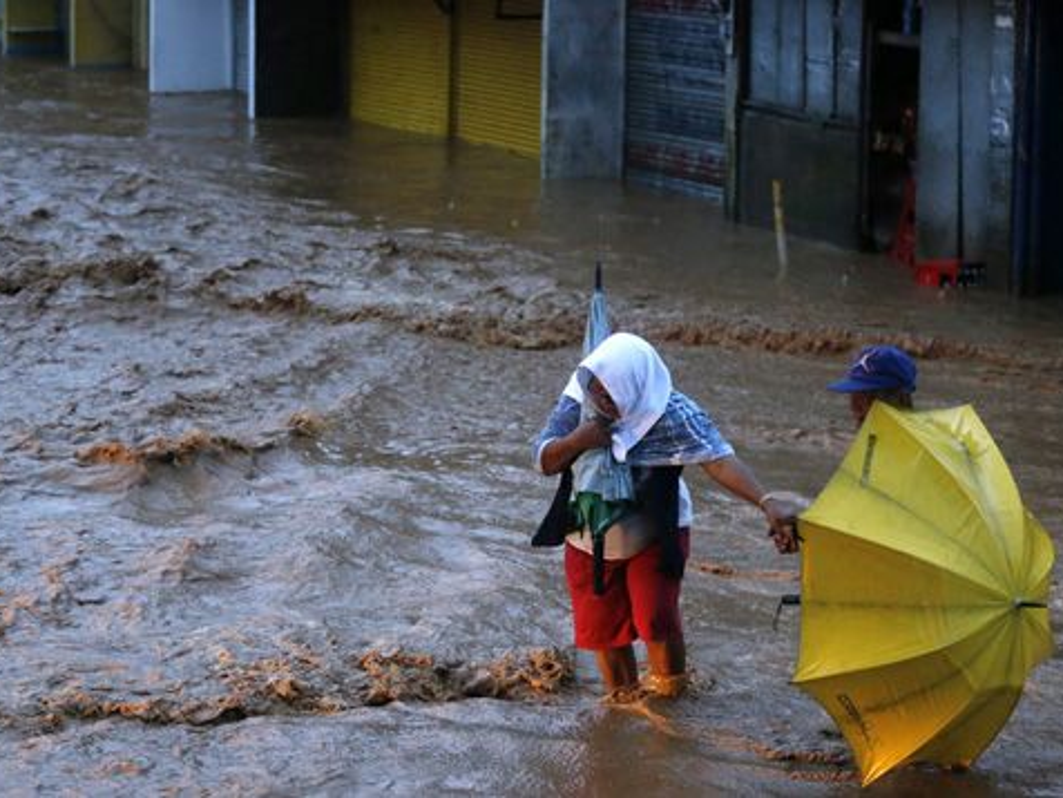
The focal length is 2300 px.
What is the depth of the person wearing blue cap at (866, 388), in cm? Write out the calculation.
Edge pixels: (849, 410), (914, 359)
Actual span ≈ 23.6 cm
Apparent span = √((914 − 849)² + (410 − 359)²) = 83 px
Distance = focal length × actual span / apparent span = 2300 × 23.6 / 83 = 654.0 cm
